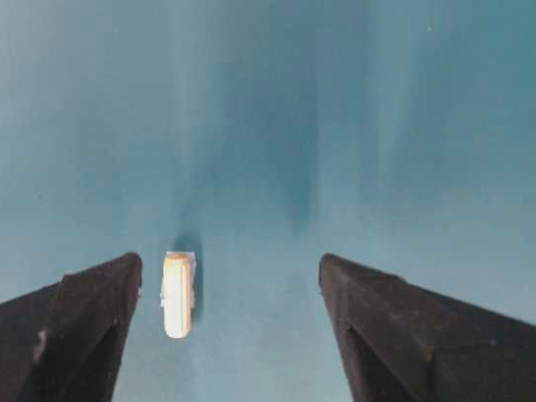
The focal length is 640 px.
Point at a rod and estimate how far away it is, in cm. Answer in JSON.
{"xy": [178, 293], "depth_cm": 17.2}
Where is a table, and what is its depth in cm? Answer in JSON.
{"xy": [300, 118], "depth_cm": 16.7}
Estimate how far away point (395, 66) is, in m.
0.164
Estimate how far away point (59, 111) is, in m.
0.165
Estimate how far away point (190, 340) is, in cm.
18.3
